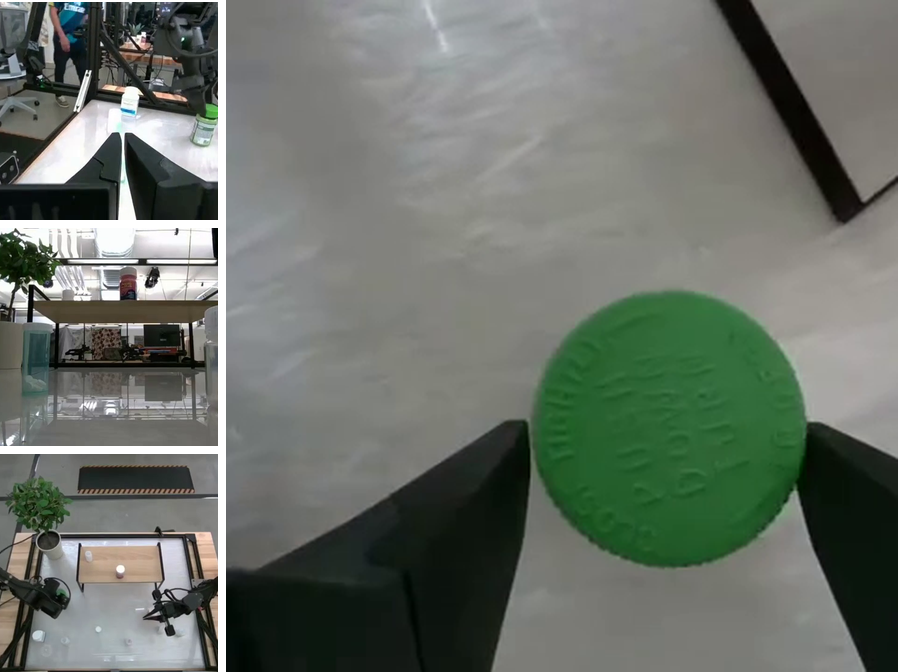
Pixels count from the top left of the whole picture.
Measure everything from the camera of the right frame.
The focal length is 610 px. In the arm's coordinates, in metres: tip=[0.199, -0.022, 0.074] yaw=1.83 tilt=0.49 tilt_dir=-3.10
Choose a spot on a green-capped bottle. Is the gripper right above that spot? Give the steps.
Green-capped bottle: pixel (672, 450)
Spot straight below the gripper: (666, 446)
Error right in the image ≈ -0.002 m
Error up in the image ≈ 0.001 m
Image right, in the arm's axes = (cos(yaw), sin(yaw)) = (cos(1.83), sin(1.83)) = (-0.256, 0.967)
Image up, in the arm's axes = (-sin(yaw), cos(yaw)) = (-0.967, -0.256)
Move = error right × image right + error up × image up = -0.002 × (-0.256, 0.967) + 0.001 × (-0.967, -0.256) = (0.000, -0.002) m
New position = tip + move = (0.199, -0.022) + (0.000, -0.002) = (0.199, -0.024) m
Distance to move = √(0.000² + (-0.002)²) = 0.002 m
Lined up (within 0.02 m)? 0.002 < 0.02, so yes
